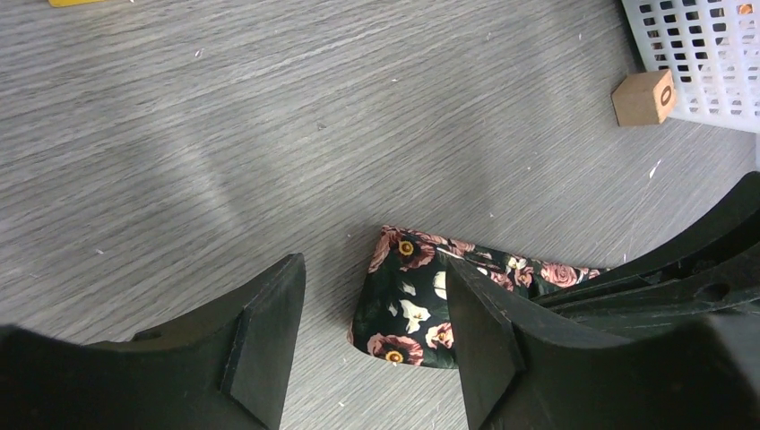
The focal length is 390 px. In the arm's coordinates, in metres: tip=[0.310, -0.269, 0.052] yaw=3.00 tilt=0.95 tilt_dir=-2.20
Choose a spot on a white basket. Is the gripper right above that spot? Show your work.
White basket: pixel (697, 38)
Spot straight below the gripper: (330, 250)
Offset right in the picture ≈ 0.246 m
Offset up in the picture ≈ 0.130 m
Picture right, in the arm's axes = (cos(yaw), sin(yaw)) = (cos(3.00), sin(3.00)) = (-0.990, 0.141)
Picture up, in the arm's axes = (-sin(yaw), cos(yaw)) = (-0.141, -0.990)
Move = offset right * picture right + offset up * picture up = 0.246 * (-0.990, 0.141) + 0.130 * (-0.141, -0.990) = (-0.262, -0.094) m
Target = tip + move = (0.310, -0.269) + (-0.262, -0.094) = (0.048, -0.363) m
Distance to move = sqrt((-0.262)^2 + (-0.094)^2) = 0.278 m
Lined up (within 0.02 m)? 0.278 >= 0.02, so no
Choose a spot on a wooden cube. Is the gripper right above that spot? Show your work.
Wooden cube: pixel (644, 93)
Spot straight below the gripper: (330, 250)
Offset right in the picture ≈ 0.239 m
Offset up in the picture ≈ 0.098 m
Picture right, in the arm's axes = (cos(yaw), sin(yaw)) = (cos(3.00), sin(3.00)) = (-0.990, 0.141)
Picture up, in the arm's axes = (-sin(yaw), cos(yaw)) = (-0.141, -0.990)
Move = offset right * picture right + offset up * picture up = 0.239 * (-0.990, 0.141) + 0.098 * (-0.141, -0.990) = (-0.250, -0.063) m
Target = tip + move = (0.310, -0.269) + (-0.250, -0.063) = (0.060, -0.332) m
Distance to move = sqrt((-0.250)^2 + (-0.063)^2) = 0.258 m
Lined up (within 0.02 m)? 0.258 >= 0.02, so no
